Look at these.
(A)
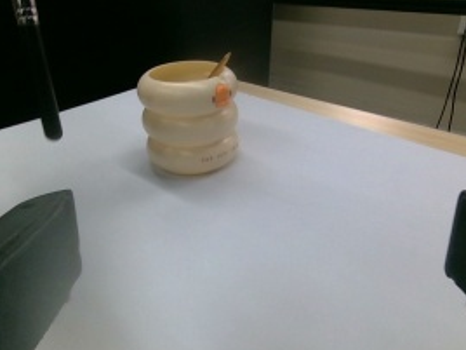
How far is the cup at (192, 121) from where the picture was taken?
I'd say 367 millimetres.

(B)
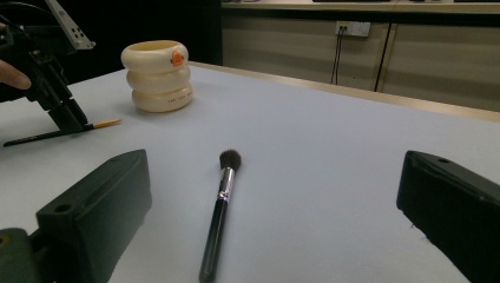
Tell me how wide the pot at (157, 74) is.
It's about 97 millimetres across.

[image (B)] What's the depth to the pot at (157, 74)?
The depth is 386 millimetres.

